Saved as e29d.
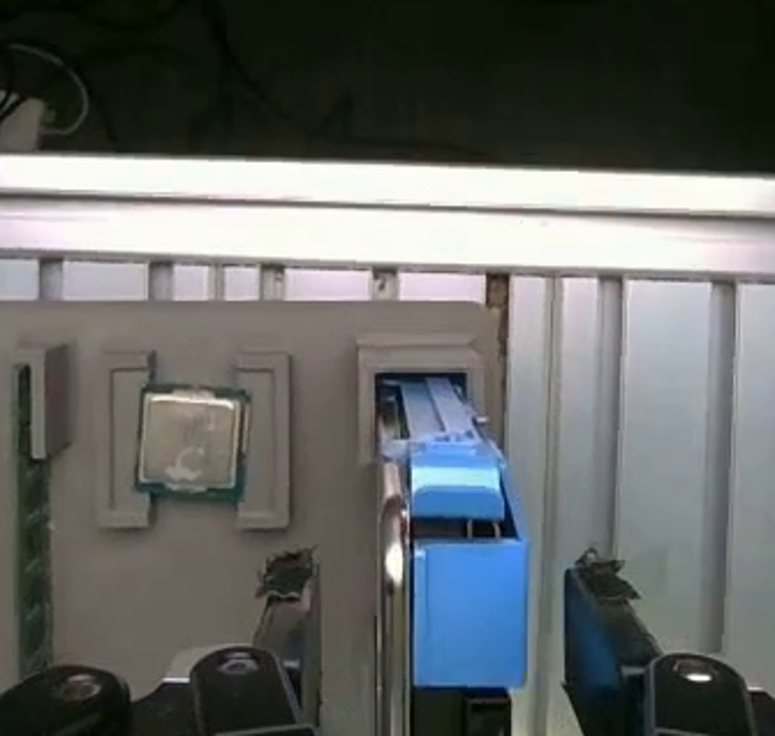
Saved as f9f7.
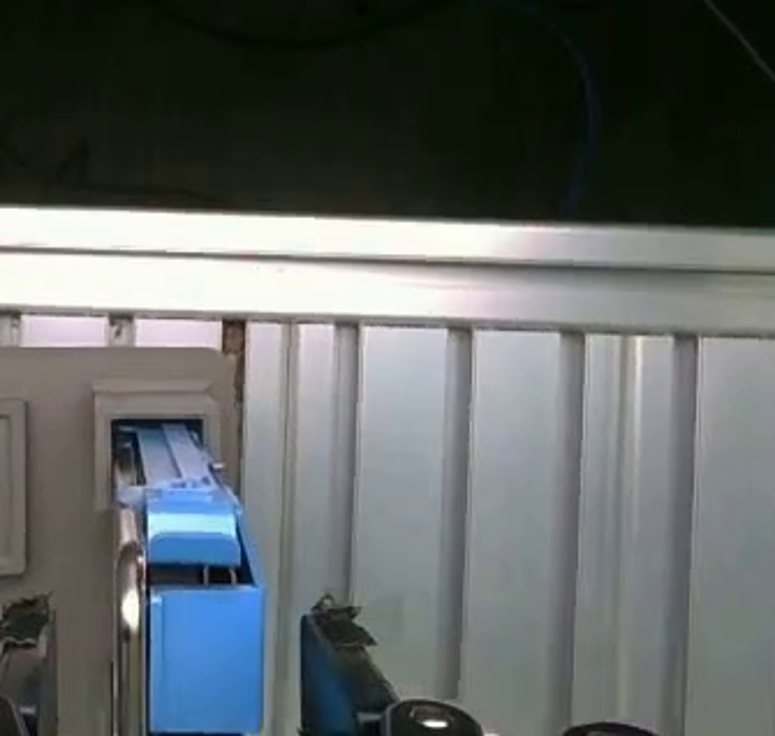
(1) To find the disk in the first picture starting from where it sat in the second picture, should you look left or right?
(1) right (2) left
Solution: 1
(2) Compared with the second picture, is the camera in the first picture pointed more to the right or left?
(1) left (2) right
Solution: 1
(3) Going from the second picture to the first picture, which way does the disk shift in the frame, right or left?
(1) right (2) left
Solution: 1
